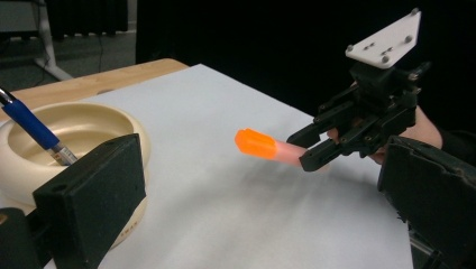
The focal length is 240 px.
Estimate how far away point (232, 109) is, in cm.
47.5
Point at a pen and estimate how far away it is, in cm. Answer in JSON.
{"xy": [34, 128], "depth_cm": 17.3}
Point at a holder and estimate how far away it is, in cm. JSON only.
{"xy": [84, 135], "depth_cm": 22.7}
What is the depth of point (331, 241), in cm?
28.4
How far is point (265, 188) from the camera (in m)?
0.325
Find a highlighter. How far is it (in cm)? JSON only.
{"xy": [267, 147], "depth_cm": 23.3}
